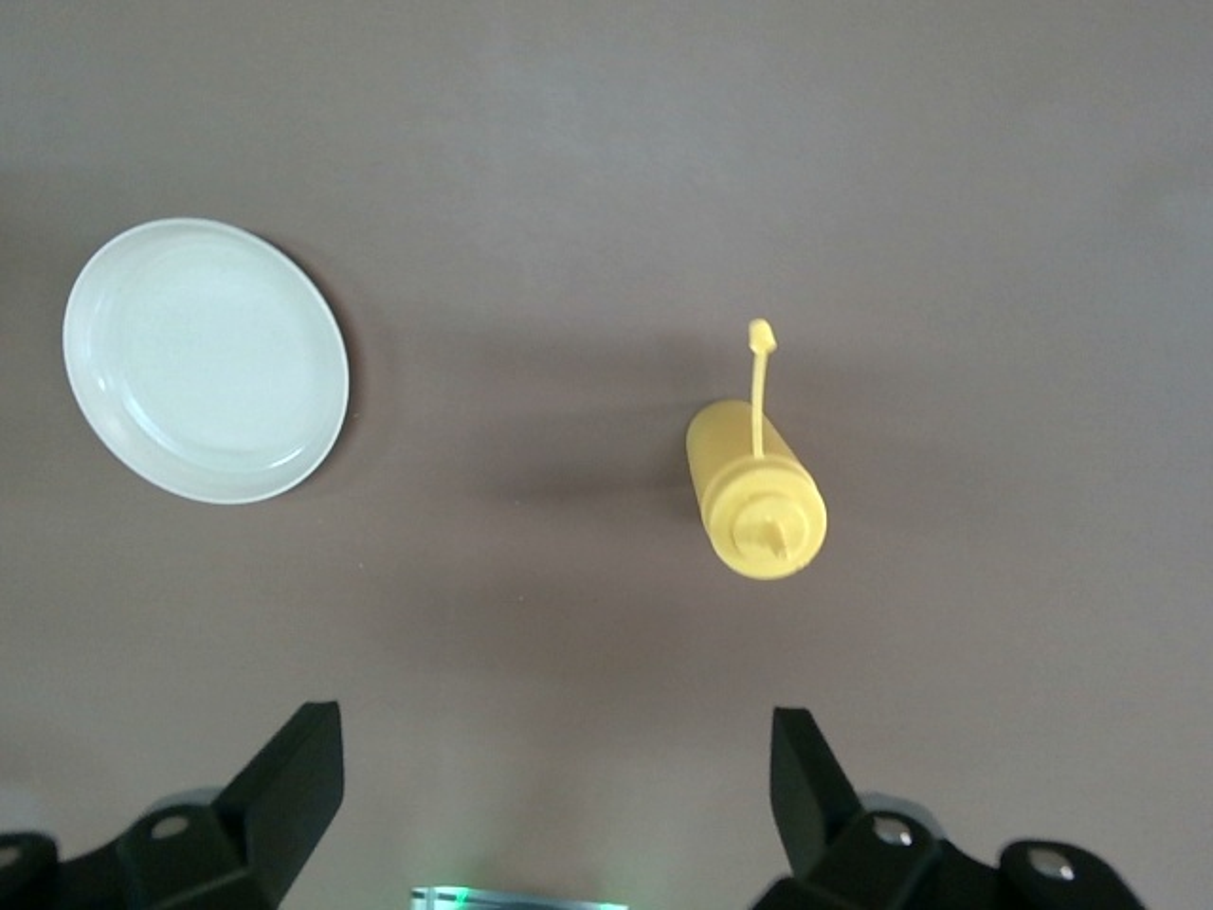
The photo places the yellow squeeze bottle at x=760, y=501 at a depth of 37 cm.
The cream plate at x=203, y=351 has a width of 20 cm.
